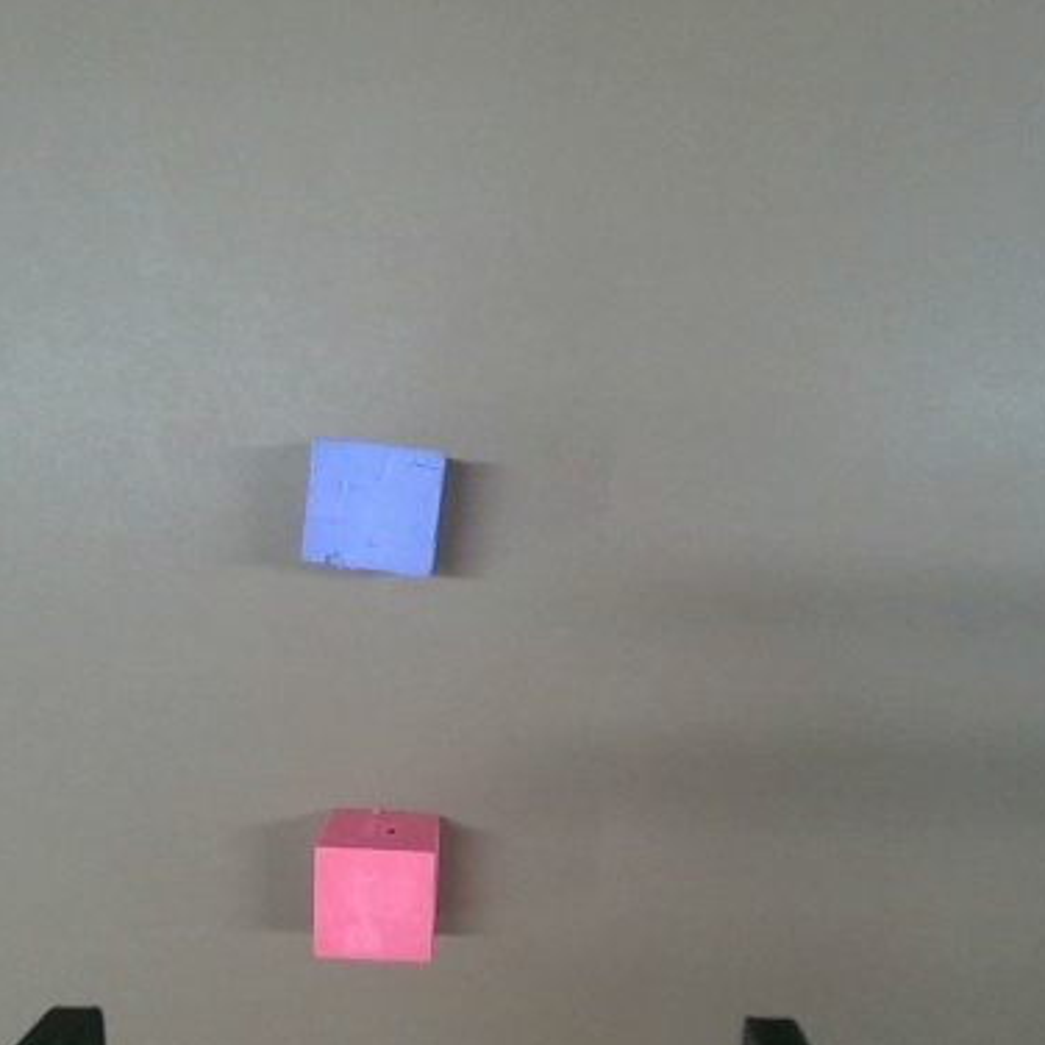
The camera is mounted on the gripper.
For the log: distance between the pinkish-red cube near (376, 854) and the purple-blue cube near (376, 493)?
Approx. 0.177 metres

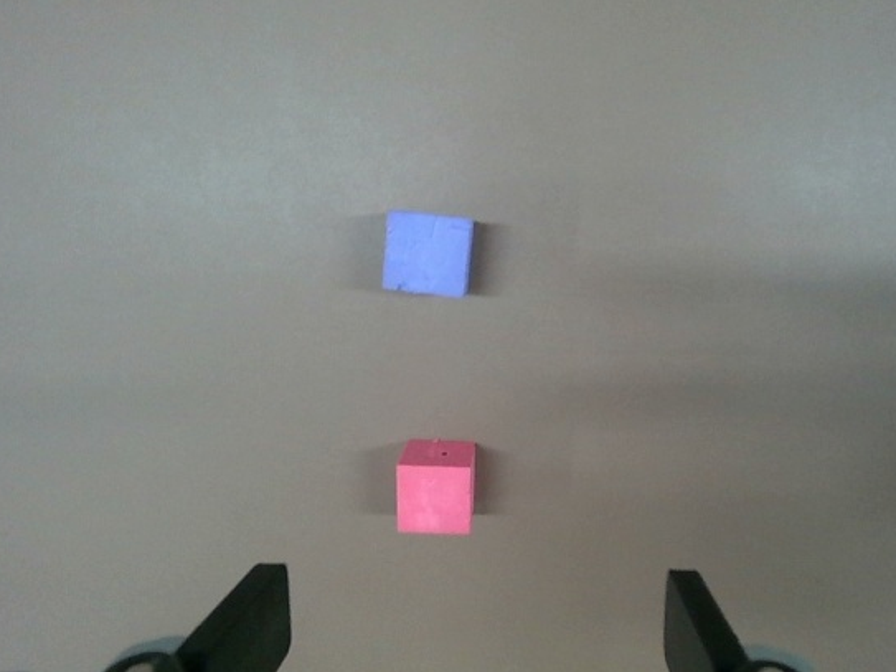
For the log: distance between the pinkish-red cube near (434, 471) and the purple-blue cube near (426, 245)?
Approx. 0.179 metres

